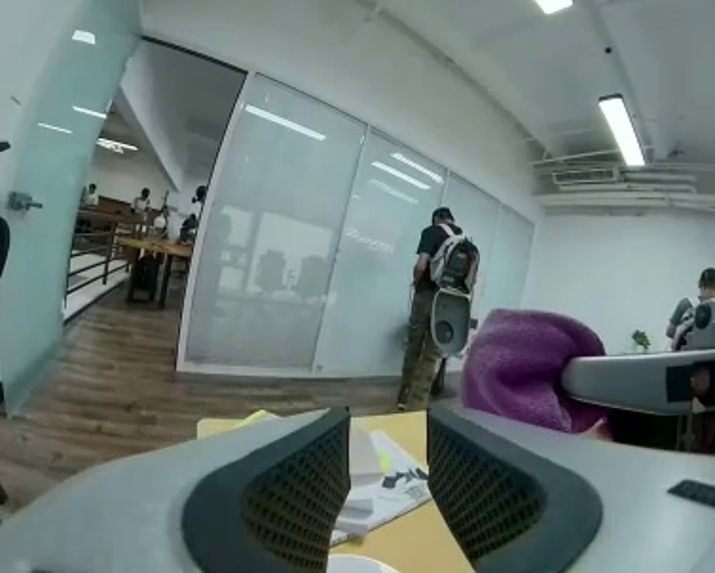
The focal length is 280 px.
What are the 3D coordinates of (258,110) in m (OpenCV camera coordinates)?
(-0.781, -1.330, 1.948)

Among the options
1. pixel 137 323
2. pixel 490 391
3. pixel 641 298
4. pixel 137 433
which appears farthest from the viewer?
pixel 641 298

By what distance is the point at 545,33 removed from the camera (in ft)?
5.51

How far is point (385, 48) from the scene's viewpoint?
2.25 metres

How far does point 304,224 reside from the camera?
229.3 cm

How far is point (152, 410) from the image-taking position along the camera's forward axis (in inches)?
56.74

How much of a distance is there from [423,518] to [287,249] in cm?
211.2

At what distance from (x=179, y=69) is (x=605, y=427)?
2.94m

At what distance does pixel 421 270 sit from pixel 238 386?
1611 mm

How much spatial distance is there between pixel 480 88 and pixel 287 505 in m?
3.86

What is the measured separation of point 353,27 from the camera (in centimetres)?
206.8

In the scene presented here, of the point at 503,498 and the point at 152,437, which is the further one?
the point at 152,437

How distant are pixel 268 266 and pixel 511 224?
3258mm

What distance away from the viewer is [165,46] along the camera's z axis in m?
1.53

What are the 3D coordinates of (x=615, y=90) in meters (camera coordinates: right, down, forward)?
(2.621, -2.016, 1.885)

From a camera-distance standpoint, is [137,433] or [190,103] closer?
[137,433]

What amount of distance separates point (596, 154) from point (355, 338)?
12.809ft

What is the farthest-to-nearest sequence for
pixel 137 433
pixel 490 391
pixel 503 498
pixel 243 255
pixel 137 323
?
pixel 137 323 > pixel 243 255 > pixel 137 433 > pixel 490 391 > pixel 503 498

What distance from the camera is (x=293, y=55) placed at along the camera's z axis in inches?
75.98

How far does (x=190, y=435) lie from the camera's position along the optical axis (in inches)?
53.59

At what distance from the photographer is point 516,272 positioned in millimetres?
3869

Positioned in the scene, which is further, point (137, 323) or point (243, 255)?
point (137, 323)

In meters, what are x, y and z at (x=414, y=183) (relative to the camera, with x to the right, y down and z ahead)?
(0.563, -1.042, 2.733)
